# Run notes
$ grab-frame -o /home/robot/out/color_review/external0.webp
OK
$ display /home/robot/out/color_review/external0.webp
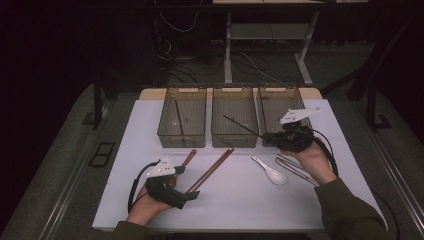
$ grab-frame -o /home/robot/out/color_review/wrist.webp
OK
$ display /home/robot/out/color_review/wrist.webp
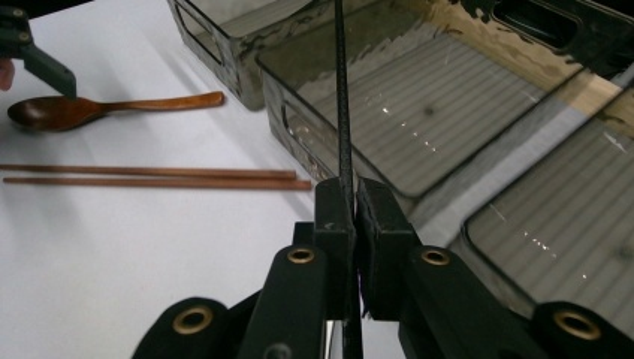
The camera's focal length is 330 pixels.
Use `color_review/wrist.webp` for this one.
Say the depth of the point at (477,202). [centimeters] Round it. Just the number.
24

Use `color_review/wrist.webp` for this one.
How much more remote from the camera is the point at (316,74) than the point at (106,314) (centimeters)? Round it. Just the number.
8

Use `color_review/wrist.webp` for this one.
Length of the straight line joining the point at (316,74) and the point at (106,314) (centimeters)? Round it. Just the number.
24

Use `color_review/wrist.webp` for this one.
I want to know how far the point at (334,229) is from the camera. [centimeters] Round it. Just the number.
7

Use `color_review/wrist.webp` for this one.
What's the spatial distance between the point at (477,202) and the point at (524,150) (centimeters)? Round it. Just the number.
7

